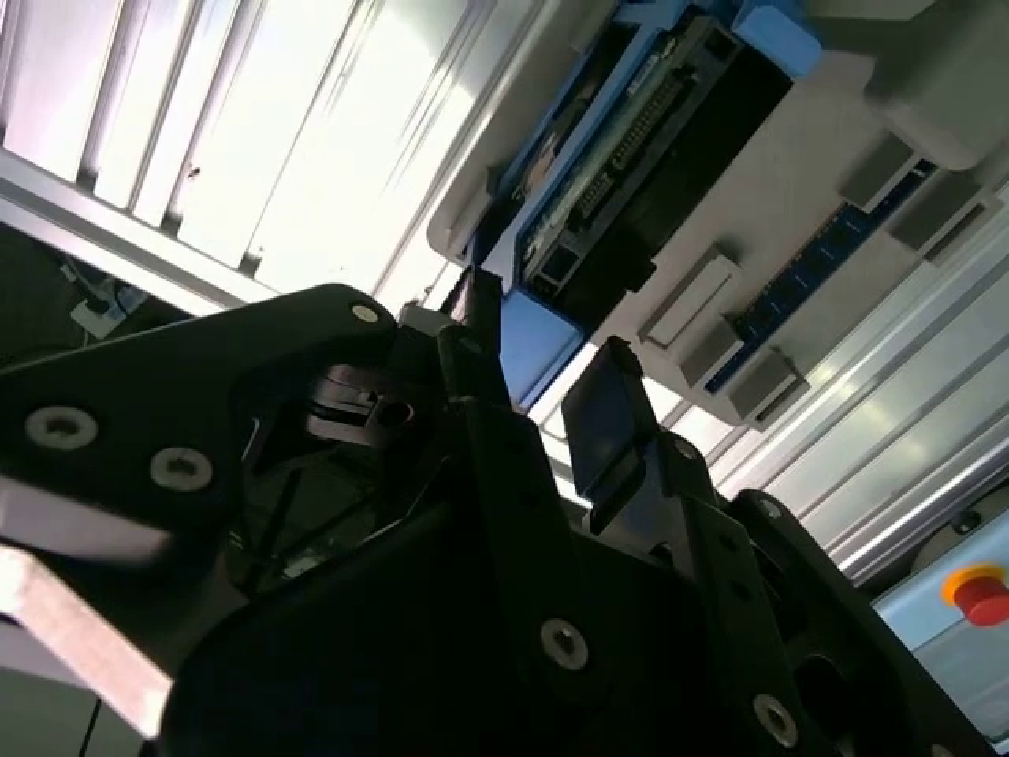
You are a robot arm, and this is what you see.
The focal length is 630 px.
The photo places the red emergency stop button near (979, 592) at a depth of 36 cm.
